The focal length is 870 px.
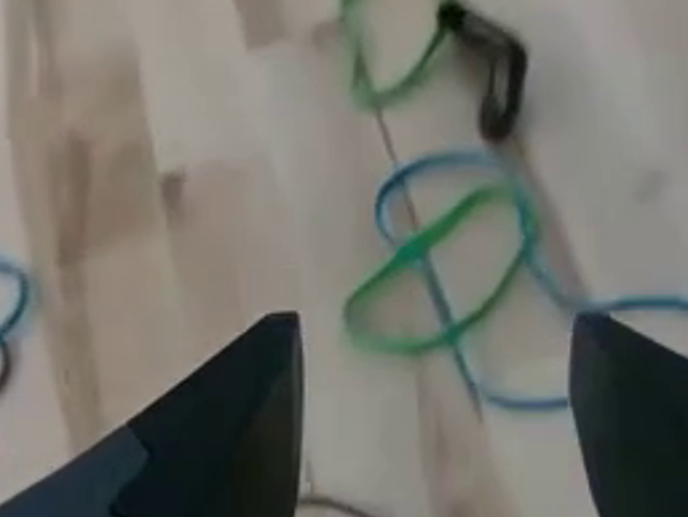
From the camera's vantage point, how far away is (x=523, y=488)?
0.255 metres

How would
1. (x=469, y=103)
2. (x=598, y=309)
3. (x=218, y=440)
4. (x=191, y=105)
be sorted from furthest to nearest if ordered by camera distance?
(x=191, y=105) > (x=469, y=103) > (x=598, y=309) > (x=218, y=440)

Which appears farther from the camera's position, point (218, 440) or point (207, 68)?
point (207, 68)

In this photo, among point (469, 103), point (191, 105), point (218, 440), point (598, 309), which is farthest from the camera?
point (191, 105)

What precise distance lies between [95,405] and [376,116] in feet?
0.463

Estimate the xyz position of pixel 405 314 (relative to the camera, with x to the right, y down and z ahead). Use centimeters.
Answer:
(2.0, 1.8, 28.4)

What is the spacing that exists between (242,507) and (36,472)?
0.793 feet

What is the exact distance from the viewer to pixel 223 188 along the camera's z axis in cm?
32.0

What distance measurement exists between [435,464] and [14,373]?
151 mm

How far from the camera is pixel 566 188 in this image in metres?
0.289

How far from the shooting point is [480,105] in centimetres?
30.7

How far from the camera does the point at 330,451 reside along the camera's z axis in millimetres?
273

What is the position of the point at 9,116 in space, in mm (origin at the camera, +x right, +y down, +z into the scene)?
(-138, -59, 358)

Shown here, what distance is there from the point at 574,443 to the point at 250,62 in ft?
0.616

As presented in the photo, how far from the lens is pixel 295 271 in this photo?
300 mm

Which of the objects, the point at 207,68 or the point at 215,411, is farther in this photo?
the point at 207,68

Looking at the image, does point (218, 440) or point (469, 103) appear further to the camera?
point (469, 103)

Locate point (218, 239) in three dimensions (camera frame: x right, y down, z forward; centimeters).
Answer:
(-4.5, -0.7, 31.1)

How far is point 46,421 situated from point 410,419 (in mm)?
124

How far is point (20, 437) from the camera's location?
29.9 cm

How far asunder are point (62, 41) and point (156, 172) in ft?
0.285

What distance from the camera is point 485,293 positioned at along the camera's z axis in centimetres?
28.1

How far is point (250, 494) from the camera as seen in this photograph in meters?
0.078
